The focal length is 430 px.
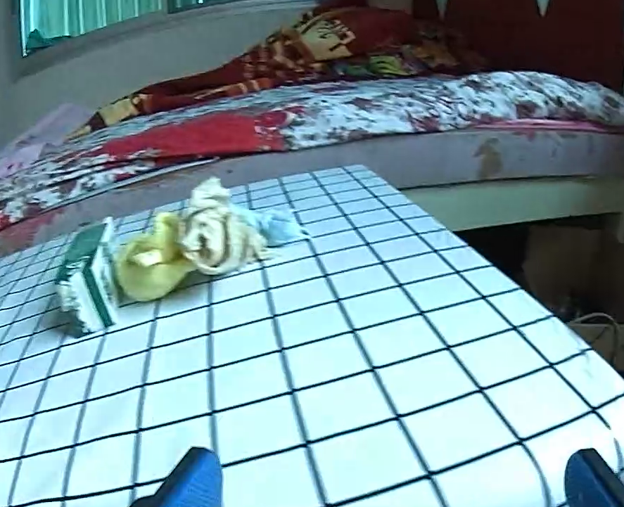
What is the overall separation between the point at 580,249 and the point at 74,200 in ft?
3.451

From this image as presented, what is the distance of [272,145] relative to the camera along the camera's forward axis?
64.4 centimetres

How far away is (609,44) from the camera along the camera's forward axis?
0.779 meters

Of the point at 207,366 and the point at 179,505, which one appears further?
the point at 207,366

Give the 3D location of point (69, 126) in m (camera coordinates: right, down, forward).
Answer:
(-0.929, -0.514, 1.406)

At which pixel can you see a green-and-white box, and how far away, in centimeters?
(84, 281), 29.6 centimeters

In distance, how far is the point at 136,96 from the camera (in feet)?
4.316

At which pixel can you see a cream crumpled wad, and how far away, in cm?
(214, 232), 30.6 cm

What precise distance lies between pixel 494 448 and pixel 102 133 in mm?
1122

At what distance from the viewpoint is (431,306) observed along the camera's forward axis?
0.268 m

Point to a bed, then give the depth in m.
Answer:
[401,112], 0.679 m

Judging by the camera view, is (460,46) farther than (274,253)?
Yes

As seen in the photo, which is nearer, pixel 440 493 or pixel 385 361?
pixel 440 493

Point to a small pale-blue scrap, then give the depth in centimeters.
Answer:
(281, 228), 37.7 centimeters

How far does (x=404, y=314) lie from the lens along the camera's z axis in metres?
0.265

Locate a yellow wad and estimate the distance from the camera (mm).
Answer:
(151, 268), 309 mm

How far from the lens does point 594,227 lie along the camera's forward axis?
0.882 meters

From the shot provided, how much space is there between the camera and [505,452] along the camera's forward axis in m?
0.158

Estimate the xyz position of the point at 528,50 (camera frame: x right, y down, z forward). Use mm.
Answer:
(609, -649, 1086)

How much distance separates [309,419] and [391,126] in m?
0.566

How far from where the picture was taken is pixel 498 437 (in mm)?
166

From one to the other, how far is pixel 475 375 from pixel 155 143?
1.986ft

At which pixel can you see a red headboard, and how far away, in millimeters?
(537, 3), 993 millimeters
